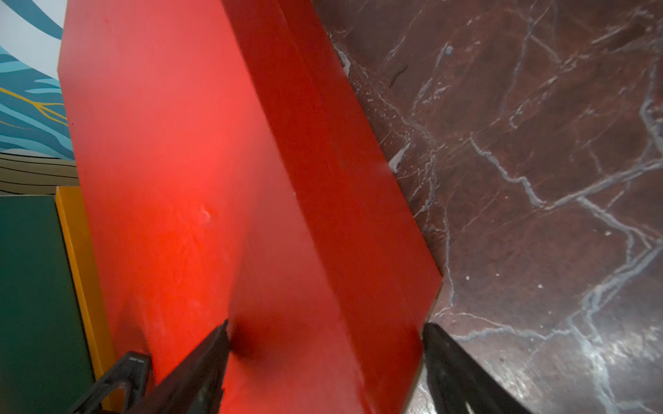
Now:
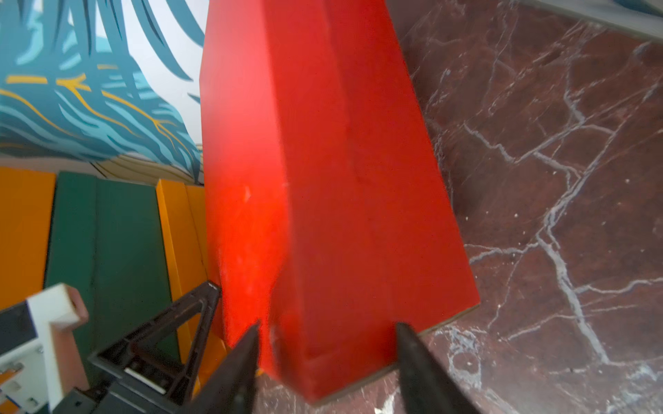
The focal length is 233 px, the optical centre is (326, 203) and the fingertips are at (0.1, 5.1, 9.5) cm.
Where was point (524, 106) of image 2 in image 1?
[569, 119]
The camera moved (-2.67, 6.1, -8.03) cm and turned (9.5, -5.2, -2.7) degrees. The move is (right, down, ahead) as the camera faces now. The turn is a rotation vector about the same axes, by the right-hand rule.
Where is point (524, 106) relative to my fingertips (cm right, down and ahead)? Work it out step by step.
Same point in image 1: (569, 119)
Lens distortion: small
With the camera's turn undone = (569, 119) rotated by (-9.5, 5.2, 2.7) degrees = (609, 167)
Shift in x = 609 - 524 = 85 px
Pixels from centre = 609 - 326 = 283 px
Depth = (focal length * move right - pixels from centre * move ahead) / shift = (233 * (-2.67) - 283 * (-8.03)) / 85 = (-622.11 - (-2272.49)) / 85 = 1650.38 / 85 = 19.4 cm
Right of the camera ≈ 16.6 cm
Down from the camera ≈ -7.6 cm
From the fingertips = (right, down, depth) - fingertips = (16.6, -7.6, 19.4) - (0.1, 5.1, 9.5) = (16.5, -12.7, 9.9) cm
Between the fingers? no
